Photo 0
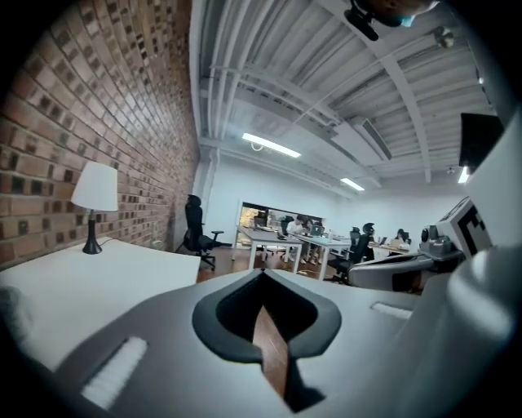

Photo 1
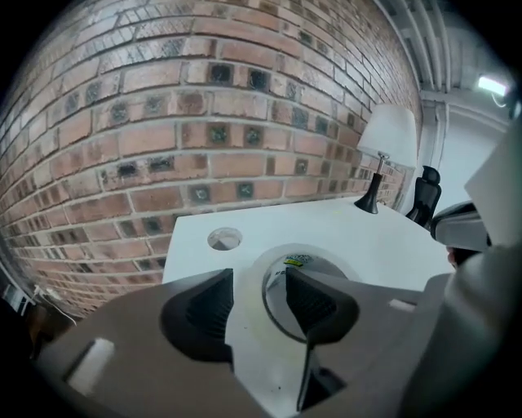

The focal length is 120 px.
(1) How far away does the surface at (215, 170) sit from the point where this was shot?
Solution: 0.2 m
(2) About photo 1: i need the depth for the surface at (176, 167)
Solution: 0.2 m
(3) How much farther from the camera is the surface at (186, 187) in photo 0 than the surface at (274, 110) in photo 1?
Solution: 2.0 m
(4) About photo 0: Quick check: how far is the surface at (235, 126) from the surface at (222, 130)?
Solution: 0.5 m
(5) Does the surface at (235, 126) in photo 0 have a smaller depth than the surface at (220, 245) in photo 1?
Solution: no
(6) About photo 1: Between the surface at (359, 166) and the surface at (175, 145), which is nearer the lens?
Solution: the surface at (175, 145)
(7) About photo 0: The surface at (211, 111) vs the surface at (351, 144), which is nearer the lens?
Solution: the surface at (211, 111)
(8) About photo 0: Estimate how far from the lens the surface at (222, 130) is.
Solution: 2.1 m
